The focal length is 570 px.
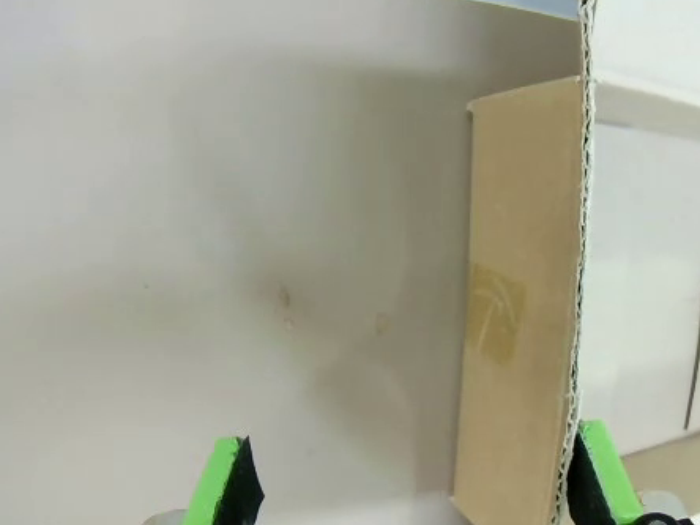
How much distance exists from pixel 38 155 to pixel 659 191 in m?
0.394

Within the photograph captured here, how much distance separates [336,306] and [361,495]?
0.396ft

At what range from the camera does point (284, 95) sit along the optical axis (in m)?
0.287

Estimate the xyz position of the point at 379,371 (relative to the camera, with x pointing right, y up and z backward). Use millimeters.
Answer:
(16, -62, -322)

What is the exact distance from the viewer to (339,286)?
30.9 cm

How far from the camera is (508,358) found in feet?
0.941

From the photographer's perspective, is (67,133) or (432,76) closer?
(67,133)

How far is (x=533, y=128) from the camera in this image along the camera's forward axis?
0.850 ft

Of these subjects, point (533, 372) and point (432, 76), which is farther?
point (432, 76)

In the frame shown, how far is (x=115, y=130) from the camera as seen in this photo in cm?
26.4

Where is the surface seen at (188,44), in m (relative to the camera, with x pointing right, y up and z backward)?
(-0.082, 0.110, -0.269)

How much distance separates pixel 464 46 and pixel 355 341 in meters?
0.181

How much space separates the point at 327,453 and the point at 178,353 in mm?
103

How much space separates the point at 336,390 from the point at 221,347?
6.9 centimetres

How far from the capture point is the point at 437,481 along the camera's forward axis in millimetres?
345

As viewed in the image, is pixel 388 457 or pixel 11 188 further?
pixel 388 457

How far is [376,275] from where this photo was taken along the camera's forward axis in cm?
31.5

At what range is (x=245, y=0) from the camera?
0.274 m

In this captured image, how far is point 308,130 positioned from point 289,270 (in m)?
0.074

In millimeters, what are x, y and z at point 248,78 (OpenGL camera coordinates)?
(-52, 94, -281)

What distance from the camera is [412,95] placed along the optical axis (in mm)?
308
